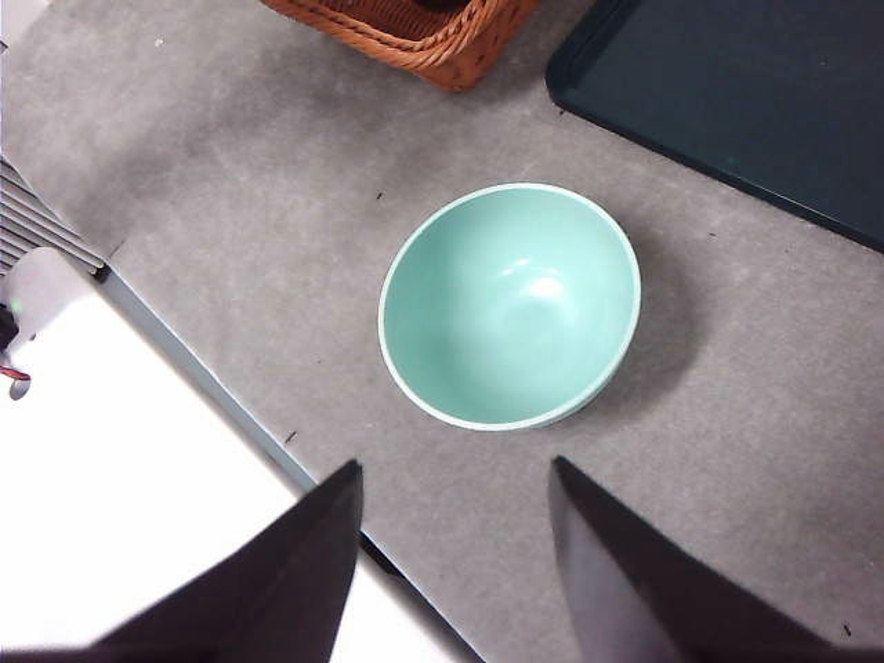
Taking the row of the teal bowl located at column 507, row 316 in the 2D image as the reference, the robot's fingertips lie below it.
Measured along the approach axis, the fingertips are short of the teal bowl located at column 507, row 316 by 8.2 inches.
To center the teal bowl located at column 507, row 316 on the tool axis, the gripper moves 1.1 inches right and 1.7 inches down.
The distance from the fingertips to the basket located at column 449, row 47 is 11.1 inches.
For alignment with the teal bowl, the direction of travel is right.
